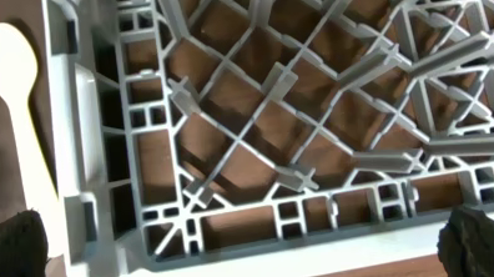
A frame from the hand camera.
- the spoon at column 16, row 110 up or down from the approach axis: down
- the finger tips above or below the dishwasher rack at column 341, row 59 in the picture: below
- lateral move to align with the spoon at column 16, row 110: 15 cm to the left
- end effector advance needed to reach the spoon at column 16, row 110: 17 cm
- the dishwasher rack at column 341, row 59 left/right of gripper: right
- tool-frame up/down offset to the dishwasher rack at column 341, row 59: 3 cm down
